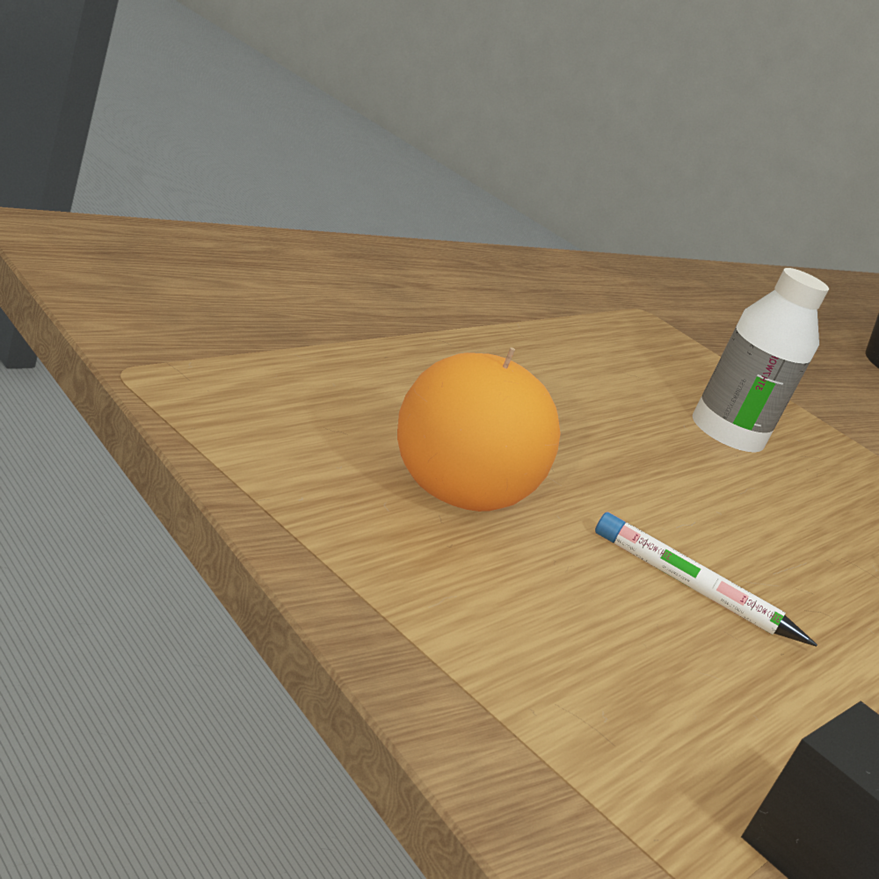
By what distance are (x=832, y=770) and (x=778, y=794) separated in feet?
0.08

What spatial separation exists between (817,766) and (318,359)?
370mm

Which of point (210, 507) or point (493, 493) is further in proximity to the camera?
point (493, 493)

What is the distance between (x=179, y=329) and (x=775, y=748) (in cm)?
37.7

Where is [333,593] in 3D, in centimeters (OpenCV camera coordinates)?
(-4.4, 6.5, 53.8)

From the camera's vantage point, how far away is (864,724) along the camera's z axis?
492mm

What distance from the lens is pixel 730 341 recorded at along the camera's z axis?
823 millimetres

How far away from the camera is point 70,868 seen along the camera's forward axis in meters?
1.22

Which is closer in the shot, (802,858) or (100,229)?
(802,858)

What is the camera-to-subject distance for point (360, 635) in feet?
1.71

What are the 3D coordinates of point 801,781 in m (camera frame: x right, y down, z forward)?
(0.133, 0.125, 0.471)

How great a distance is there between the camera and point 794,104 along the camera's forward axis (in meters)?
3.12

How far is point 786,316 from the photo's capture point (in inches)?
31.26

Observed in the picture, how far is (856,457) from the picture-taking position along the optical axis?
0.89m

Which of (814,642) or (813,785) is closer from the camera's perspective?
(813,785)

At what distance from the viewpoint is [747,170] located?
3.22 metres

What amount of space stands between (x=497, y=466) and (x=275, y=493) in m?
0.10

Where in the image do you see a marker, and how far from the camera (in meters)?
[700, 578], 0.639 meters
